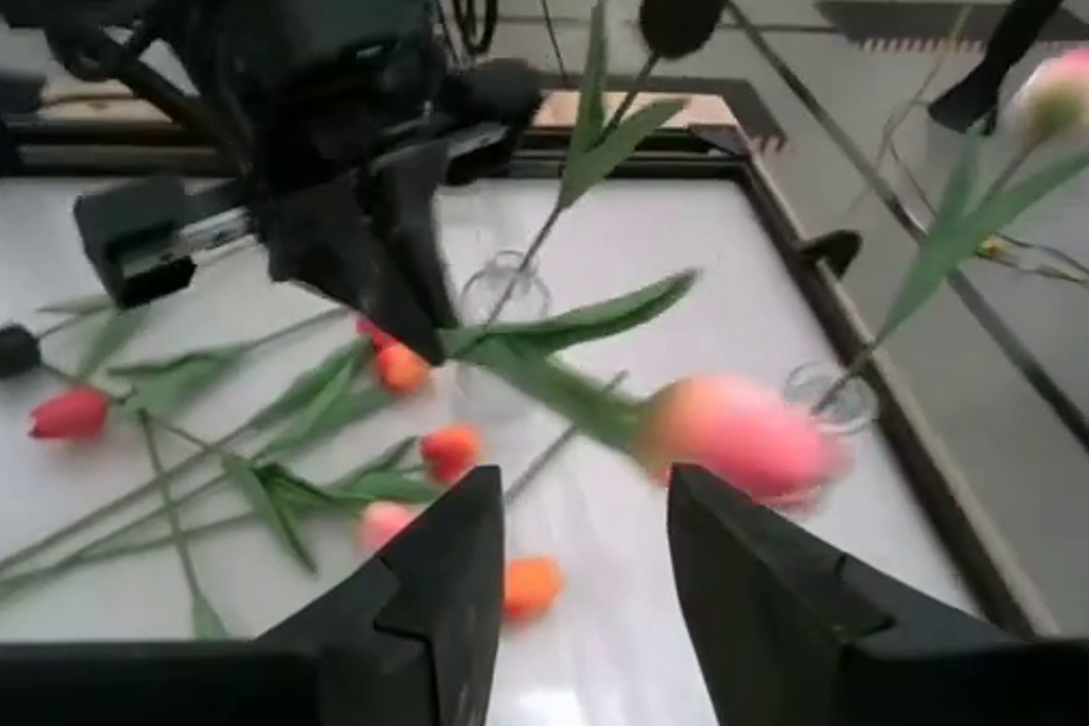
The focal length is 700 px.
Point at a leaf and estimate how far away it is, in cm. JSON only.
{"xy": [589, 168], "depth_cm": 36.0}
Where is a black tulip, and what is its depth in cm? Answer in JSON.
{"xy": [3, 355], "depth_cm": 47.0}
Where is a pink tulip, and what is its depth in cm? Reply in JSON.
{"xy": [1062, 95], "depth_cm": 32.7}
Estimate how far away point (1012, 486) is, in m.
1.651
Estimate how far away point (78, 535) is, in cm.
42.4
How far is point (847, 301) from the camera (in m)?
0.630
